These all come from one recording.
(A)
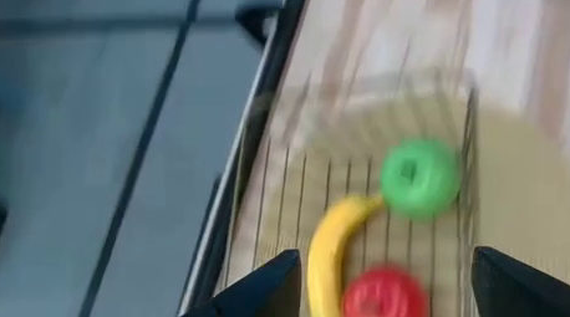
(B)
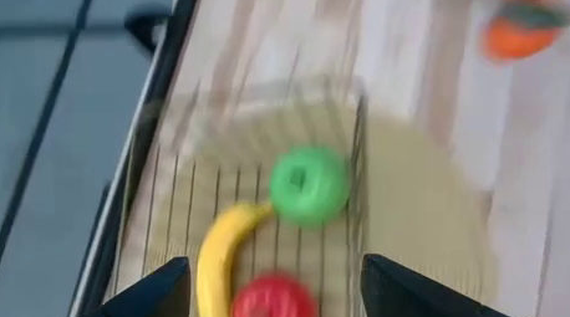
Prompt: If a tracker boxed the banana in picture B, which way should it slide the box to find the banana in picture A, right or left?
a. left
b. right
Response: b

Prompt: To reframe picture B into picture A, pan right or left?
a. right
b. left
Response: b

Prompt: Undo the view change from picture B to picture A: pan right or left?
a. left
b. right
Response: b

